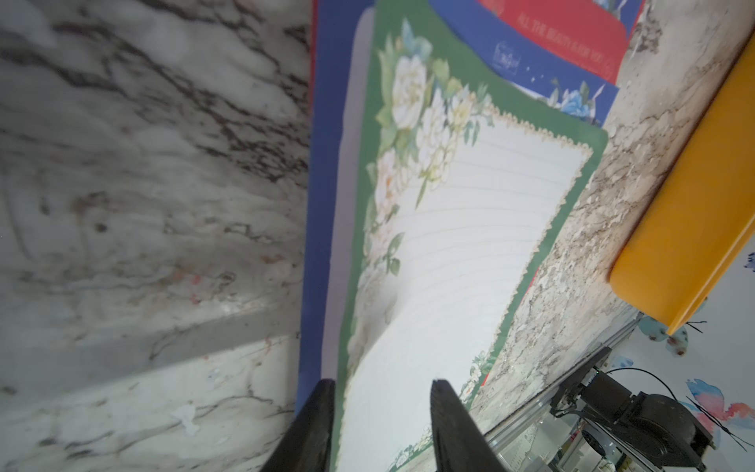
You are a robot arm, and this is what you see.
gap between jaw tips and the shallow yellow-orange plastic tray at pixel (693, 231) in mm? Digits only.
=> 352
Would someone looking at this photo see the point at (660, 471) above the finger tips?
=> no
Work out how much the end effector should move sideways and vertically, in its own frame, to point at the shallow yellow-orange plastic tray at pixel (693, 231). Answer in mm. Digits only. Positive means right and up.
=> [307, -21]
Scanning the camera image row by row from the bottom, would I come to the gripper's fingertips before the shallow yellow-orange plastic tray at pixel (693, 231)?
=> yes
